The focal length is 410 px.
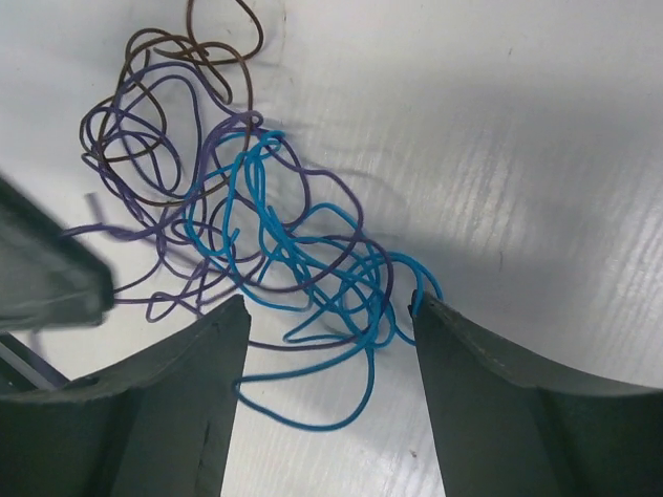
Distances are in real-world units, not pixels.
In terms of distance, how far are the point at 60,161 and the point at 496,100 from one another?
0.244m

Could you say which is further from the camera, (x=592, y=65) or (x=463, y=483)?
(x=592, y=65)

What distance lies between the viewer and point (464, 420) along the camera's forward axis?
0.306 feet

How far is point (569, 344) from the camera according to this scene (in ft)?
0.424

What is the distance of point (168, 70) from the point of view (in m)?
0.197

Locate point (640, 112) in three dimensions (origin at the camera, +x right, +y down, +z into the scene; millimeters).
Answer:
(88, -39, 116)

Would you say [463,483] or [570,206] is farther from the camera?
[570,206]

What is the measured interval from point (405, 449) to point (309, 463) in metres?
0.048

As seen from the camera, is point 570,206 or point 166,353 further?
point 570,206

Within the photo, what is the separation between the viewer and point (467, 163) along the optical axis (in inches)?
5.46

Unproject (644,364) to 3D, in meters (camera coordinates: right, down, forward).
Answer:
(0.094, 0.035, 0.120)

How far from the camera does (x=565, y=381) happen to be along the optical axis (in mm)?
70

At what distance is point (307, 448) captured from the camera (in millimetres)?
181

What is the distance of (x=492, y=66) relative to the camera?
5.21 inches

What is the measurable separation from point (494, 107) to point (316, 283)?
93 mm

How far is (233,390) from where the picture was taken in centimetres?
12.6

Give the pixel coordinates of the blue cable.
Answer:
(313, 271)

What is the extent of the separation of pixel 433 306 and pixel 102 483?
9.4 centimetres
